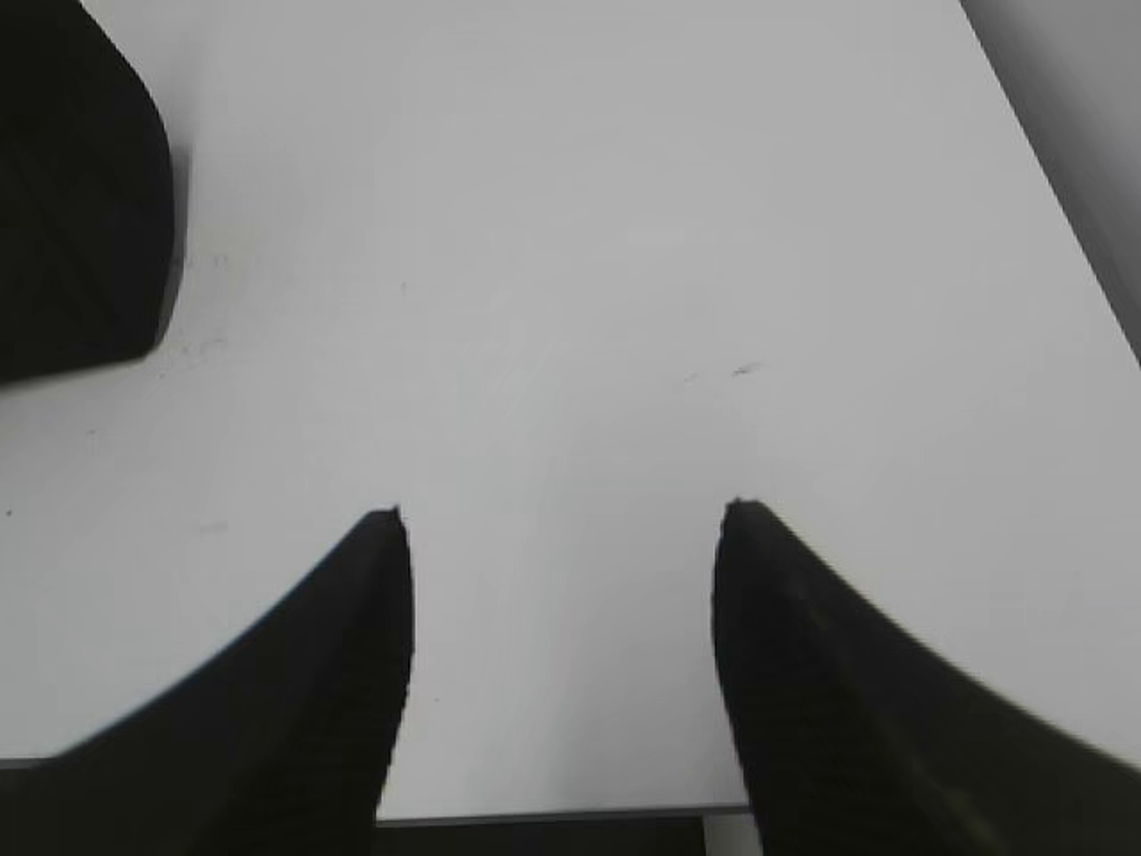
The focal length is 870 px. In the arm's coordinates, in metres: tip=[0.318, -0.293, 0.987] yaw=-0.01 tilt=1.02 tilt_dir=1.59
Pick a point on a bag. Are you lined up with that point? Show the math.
Bag: at (70, 181)
Going straight down, the gripper lands at: (587, 821)
Offset right in the picture ≈ -0.201 m
Offset up in the picture ≈ 0.229 m
Picture right, in the arm's axes = (cos(yaw), sin(yaw)) = (cos(-0.01), sin(-0.01)) = (1.000, -0.010)
Picture up, in the arm's axes = (-sin(yaw), cos(yaw)) = (0.010, 1.000)
Move = offset right × picture right + offset up × picture up = -0.201 × (1.000, -0.010) + 0.229 × (0.010, 1.000) = (-0.199, 0.231) m
Goal = tip + move = (0.318, -0.293) + (-0.199, 0.231) = (0.119, -0.062) m
Length of the move = √((-0.199)² + 0.231²) = 0.305 m
Lined up (within 0.02 m)? 0.305 ≥ 0.02, so no
